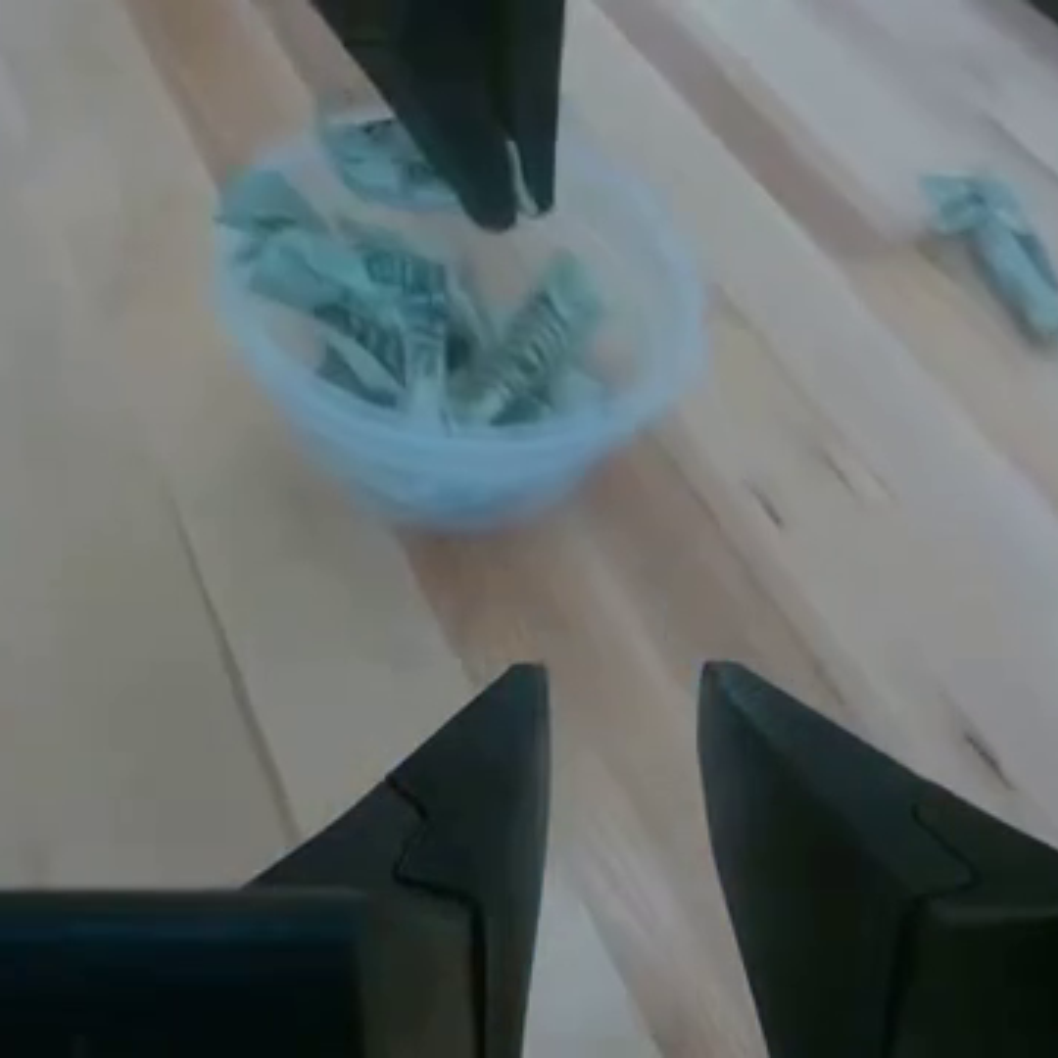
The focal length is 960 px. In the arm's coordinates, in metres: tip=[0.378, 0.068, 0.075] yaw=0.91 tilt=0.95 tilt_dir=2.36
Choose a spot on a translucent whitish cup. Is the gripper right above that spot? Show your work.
Translucent whitish cup: at (468, 480)
Where the gripper would land: (509, 891)
Error right in the image ≈ -0.016 m
Error up in the image ≈ 0.069 m
Image right, in the arm's axes = (cos(yaw), sin(yaw)) = (cos(0.91), sin(0.91)) = (0.614, 0.790)
Image up, in the arm's axes = (-sin(yaw), cos(yaw)) = (-0.790, 0.614)
Move = error right × image right + error up × image up = -0.016 × (0.614, 0.790) + 0.069 × (-0.790, 0.614) = (-0.064, 0.030) m
New position = tip + move = (0.378, 0.068) + (-0.064, 0.030) = (0.314, 0.098) m
Length of the move = √((-0.064)² + 0.030²) = 0.071 m
Lined up (within 0.02 m)? 0.071 ≥ 0.02, so no
